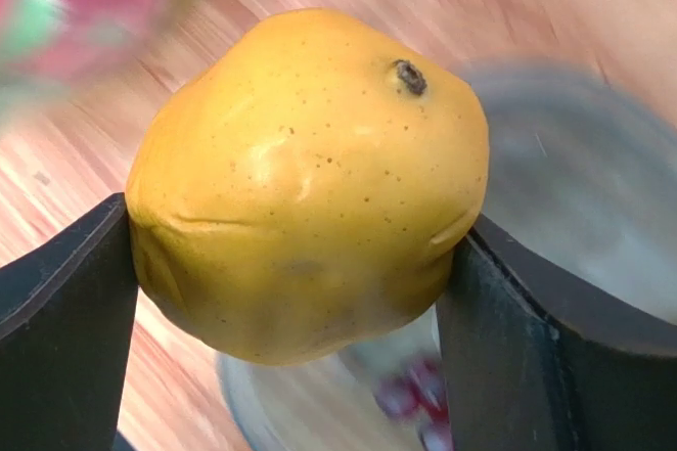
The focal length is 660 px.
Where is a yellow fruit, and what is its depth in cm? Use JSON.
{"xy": [305, 175], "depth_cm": 10.4}
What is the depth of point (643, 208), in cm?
35.8
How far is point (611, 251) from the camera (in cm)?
36.3
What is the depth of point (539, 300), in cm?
8.6
